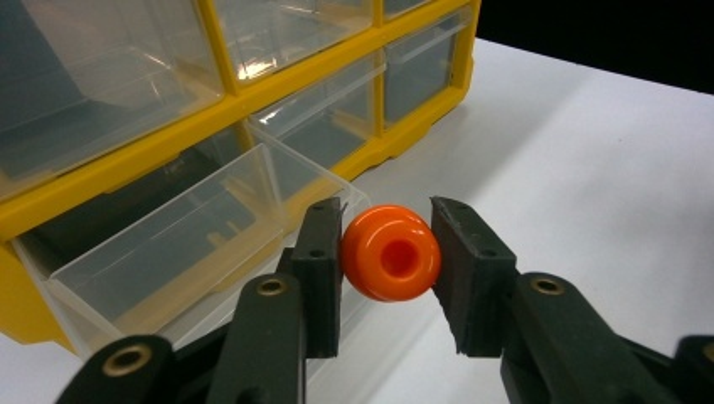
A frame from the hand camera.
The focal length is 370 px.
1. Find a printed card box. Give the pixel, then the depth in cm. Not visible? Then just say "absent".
absent
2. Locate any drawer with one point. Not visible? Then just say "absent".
(181, 244)
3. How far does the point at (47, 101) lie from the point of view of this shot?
14.7 cm.
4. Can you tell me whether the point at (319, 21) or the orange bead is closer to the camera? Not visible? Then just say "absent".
The orange bead.
